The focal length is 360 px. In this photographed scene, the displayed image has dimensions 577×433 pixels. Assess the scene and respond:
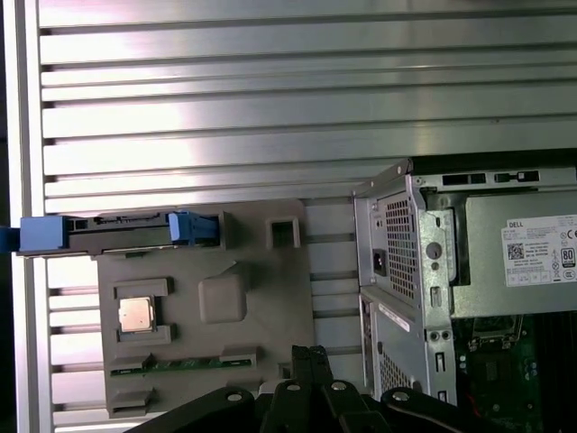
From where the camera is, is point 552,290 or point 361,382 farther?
point 361,382

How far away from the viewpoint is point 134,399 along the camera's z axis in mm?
340

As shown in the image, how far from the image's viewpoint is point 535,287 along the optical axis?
0.730ft

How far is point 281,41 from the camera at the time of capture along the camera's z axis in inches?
15.05

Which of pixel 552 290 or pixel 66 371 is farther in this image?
pixel 66 371

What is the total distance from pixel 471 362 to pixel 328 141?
0.270 m

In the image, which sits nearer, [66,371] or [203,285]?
[203,285]

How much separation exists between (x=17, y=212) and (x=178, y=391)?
25.1cm

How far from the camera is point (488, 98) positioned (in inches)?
15.24

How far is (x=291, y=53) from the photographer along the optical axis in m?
0.382

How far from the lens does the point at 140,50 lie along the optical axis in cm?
37.9

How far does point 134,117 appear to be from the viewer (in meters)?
0.377

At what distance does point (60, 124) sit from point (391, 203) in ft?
1.143

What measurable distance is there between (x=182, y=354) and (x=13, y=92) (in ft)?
1.081

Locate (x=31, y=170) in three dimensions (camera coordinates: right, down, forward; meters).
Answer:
(-0.274, -0.053, 0.375)

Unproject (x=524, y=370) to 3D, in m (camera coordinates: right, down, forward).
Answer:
(0.241, 0.153, 0.361)

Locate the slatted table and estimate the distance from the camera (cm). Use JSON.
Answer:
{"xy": [270, 116], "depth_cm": 38.0}

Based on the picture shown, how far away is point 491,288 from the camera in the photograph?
8.71 inches
